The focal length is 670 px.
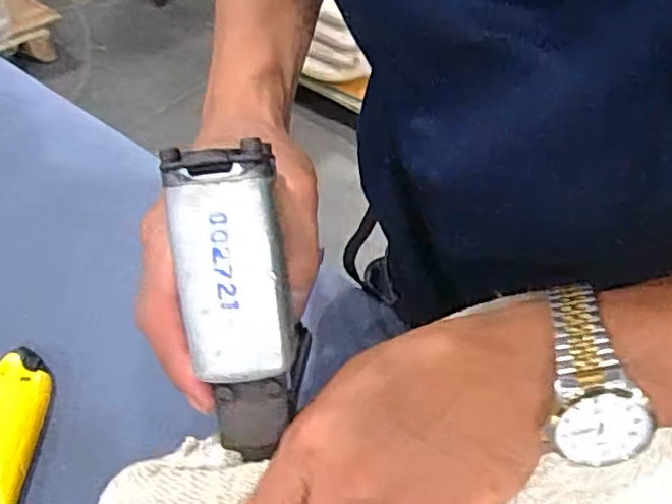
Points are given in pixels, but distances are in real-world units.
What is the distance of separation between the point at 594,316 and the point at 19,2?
207.3 centimetres

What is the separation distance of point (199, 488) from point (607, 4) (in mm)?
230

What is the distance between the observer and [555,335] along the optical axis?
0.775 ft

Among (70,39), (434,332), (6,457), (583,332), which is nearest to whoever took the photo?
(583,332)

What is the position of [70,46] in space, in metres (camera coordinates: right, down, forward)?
(-0.789, -0.611, 2.042)

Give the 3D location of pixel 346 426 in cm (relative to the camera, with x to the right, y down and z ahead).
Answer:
(0.4, 6.7, 25.3)

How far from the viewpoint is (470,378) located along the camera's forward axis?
24.4cm

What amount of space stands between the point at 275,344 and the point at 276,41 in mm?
171

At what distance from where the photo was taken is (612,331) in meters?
0.231

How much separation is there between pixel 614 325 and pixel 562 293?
2.1cm

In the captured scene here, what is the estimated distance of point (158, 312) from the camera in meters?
0.274

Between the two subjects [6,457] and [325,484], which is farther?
[6,457]

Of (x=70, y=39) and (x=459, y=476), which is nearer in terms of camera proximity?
(x=459, y=476)

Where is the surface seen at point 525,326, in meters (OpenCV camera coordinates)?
(0.071, 0.028, 0.244)

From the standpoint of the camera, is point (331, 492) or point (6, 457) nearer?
point (331, 492)

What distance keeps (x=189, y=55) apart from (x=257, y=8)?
2.088 metres

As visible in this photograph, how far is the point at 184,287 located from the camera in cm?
25.9

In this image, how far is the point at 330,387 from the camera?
0.269m

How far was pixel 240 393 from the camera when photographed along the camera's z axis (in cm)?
27.4

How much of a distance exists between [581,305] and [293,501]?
133 mm

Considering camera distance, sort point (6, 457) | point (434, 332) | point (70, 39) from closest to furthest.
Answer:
point (434, 332), point (6, 457), point (70, 39)

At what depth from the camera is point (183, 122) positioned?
2.182m

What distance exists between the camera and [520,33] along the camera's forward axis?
0.683 feet
